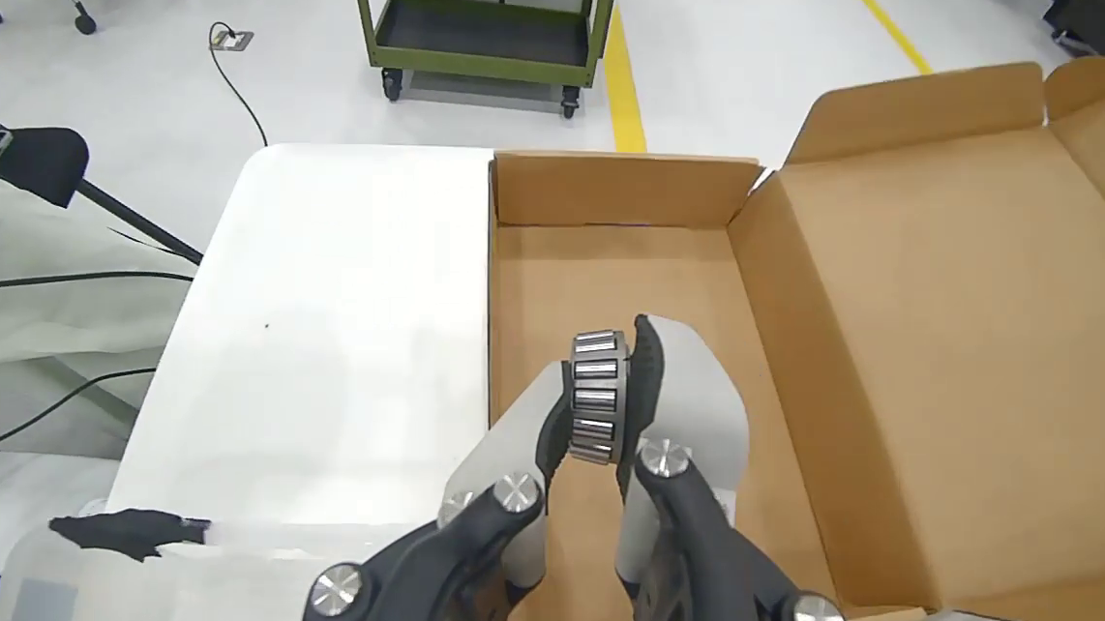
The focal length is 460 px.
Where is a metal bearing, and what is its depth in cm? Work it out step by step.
Location: (600, 353)
Opposite edges: (599, 331), (599, 462)
Span in the image = 462 - 331 = 131 px
True span ≈ 3.5 cm
Depth = focal length * true span / span in the image = 460 * 3.5 / 131 = 12.3 cm
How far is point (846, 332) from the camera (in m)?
0.28
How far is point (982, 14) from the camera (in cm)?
213.9
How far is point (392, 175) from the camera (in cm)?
40.4
